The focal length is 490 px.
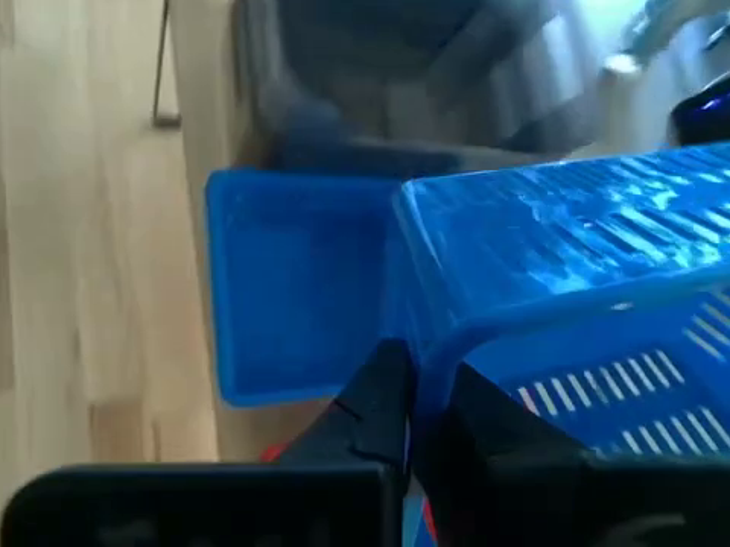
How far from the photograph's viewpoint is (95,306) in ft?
1.29

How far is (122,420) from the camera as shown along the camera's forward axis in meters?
0.38

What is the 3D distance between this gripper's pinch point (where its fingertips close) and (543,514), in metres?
0.06

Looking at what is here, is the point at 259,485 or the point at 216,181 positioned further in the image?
the point at 216,181

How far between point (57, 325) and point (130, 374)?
66 millimetres

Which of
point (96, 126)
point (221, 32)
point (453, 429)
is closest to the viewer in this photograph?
point (453, 429)

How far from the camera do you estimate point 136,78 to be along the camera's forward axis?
0.46 meters

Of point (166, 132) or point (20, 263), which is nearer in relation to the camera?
point (20, 263)

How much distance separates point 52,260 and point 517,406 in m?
0.42

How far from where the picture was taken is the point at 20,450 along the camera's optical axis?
13.73 inches

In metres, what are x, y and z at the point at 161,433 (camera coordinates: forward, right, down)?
(0.393, -0.163, 0.129)

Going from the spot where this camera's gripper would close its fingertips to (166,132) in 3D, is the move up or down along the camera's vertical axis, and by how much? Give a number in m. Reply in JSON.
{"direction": "up", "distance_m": 0.150}

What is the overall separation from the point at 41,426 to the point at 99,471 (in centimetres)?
40.4

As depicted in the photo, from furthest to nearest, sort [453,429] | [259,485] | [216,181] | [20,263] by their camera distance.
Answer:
[20,263]
[216,181]
[453,429]
[259,485]

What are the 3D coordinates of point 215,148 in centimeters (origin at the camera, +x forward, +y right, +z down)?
(30.9, -9.4, -7.9)

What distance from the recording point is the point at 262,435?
0.903ft

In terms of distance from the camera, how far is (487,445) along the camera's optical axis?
6.2cm

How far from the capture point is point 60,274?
15.29 inches

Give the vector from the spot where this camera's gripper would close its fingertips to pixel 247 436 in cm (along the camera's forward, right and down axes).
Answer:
(16.8, -7.7, 7.4)

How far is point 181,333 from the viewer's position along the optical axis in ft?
1.38

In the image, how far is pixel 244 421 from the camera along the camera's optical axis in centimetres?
27.8

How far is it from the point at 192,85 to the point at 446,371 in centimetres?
30.7

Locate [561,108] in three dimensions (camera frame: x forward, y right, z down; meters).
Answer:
(0.336, 0.135, -0.113)

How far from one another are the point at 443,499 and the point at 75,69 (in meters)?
0.50

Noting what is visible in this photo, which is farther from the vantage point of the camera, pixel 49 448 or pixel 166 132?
pixel 166 132

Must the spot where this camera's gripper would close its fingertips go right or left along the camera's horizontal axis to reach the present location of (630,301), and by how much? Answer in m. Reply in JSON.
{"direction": "right", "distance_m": 0.029}

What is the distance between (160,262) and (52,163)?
118 mm
